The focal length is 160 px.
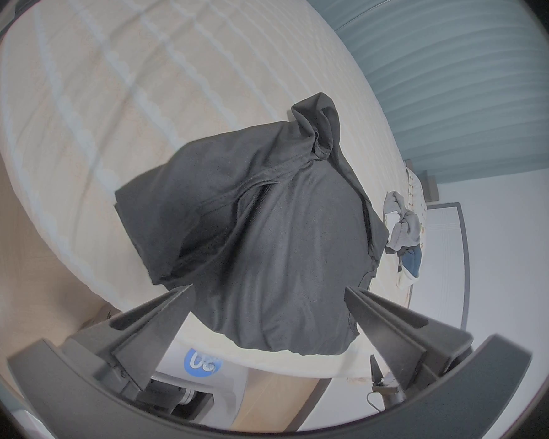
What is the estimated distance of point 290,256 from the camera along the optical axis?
220 mm

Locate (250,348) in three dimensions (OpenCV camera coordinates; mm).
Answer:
(-29, 165, 175)

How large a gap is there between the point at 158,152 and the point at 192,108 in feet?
0.217

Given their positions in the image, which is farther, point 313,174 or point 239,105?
point 313,174

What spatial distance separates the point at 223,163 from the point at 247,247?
9.5cm

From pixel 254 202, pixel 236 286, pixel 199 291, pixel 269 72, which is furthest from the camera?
pixel 269 72

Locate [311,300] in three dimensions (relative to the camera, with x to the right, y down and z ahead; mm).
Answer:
(60, 130, 245)

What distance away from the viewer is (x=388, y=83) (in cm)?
85.8

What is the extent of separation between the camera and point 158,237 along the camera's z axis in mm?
120

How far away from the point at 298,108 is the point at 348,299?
10.05 inches

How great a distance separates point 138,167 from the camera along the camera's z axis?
0.377 ft

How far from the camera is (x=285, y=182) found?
0.202 metres

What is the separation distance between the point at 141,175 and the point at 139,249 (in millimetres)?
64

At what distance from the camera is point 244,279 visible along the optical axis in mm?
173

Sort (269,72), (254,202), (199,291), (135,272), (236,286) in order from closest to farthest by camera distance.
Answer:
1. (135,272)
2. (199,291)
3. (236,286)
4. (254,202)
5. (269,72)

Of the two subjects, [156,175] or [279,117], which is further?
[279,117]

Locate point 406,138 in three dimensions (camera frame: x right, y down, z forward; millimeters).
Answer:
(1207, -713, 1135)

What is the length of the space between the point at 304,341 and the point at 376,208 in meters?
0.433

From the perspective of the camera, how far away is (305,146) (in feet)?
0.659

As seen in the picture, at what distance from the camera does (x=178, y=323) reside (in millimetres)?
71

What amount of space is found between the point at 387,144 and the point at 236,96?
88.9cm

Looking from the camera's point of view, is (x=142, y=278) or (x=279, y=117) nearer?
(x=142, y=278)

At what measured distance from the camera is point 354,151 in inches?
15.43
